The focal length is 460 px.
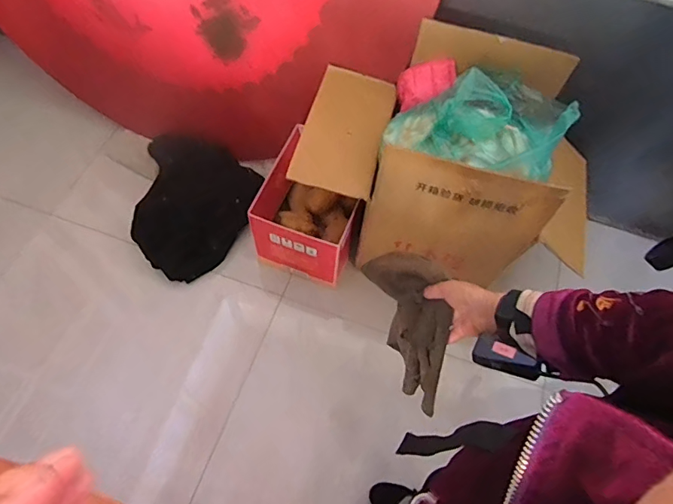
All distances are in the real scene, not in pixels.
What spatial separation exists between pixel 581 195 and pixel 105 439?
58.98 inches

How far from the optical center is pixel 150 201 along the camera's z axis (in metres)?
1.365

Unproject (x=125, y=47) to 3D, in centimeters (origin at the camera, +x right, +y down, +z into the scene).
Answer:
(-61.7, -59.7, 134.9)

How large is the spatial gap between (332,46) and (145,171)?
2.533 ft

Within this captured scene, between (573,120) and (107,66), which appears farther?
(107,66)

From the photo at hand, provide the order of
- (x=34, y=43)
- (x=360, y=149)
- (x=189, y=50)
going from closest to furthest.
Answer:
(x=360, y=149)
(x=189, y=50)
(x=34, y=43)

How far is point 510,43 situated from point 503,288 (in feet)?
2.476

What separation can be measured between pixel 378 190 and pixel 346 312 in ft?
1.658

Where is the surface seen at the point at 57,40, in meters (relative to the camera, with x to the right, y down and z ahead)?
(-0.852, -0.648, 1.411)

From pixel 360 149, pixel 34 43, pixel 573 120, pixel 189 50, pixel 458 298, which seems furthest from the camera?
pixel 34 43

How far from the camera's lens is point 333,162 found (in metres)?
1.120

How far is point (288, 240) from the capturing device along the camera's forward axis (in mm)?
1231

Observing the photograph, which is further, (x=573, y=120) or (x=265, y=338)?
(x=265, y=338)

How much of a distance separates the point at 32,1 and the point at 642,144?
1834mm

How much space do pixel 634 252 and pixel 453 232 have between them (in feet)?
2.780

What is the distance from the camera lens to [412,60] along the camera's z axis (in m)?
1.186

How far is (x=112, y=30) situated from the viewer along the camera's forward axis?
1.322 metres

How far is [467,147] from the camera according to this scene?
1.010m

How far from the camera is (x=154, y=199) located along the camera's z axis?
4.430ft

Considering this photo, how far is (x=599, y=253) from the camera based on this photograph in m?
1.538

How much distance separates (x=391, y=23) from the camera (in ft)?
3.771

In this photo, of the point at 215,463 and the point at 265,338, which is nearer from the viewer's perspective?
the point at 215,463

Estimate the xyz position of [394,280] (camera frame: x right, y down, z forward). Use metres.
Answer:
(0.077, 0.037, 0.609)
